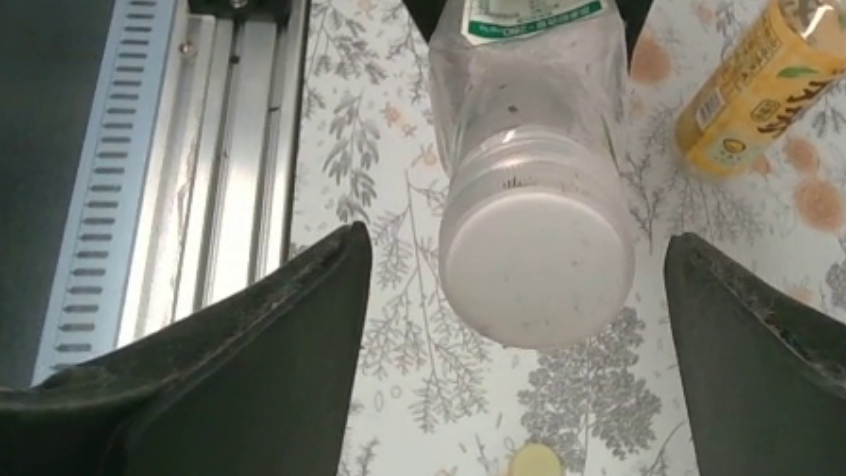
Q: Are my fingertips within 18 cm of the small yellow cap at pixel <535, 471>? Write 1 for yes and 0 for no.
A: 0
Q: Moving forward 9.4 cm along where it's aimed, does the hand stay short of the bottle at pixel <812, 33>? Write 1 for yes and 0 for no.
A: 1
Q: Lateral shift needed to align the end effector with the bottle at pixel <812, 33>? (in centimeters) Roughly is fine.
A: 15 cm to the right
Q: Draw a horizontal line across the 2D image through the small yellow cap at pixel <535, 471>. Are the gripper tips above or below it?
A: above
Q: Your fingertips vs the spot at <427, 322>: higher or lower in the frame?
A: higher
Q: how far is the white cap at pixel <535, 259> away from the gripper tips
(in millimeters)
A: 5 mm
